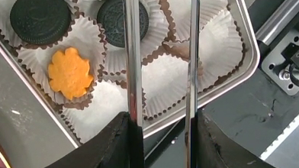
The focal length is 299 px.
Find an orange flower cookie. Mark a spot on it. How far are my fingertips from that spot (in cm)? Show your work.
Where the fingertips would meet: at (162, 119), depth: about 14.9 cm
Orange flower cookie: at (70, 70), depth: about 25.8 cm
Forward = object depth - fingertip depth = 25.8 - 14.9 = 10.9 cm
Right of the fingertips: about -7.9 cm
Down from the fingertips: about -2.8 cm
Total distance = sqrt(forward^2 + right^2 + down^2) = sqrt(10.9^2 + (-7.9)^2 + (-2.8)^2) = 13.7 cm
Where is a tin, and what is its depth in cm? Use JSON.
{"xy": [249, 53], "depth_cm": 28.2}
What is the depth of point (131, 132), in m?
0.126
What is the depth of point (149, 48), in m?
0.265
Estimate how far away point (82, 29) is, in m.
0.245
